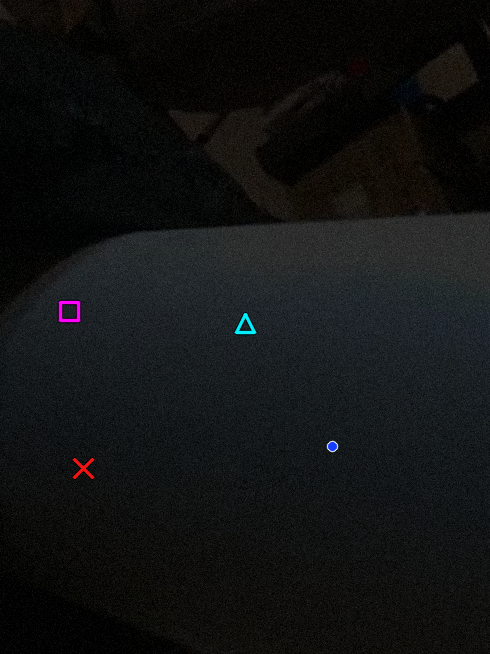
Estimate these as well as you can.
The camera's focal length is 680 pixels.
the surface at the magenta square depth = 72 mm
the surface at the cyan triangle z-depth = 62 mm
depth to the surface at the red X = 67 mm
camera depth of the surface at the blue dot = 55 mm
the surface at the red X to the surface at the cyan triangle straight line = 22 mm
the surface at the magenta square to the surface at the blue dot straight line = 33 mm
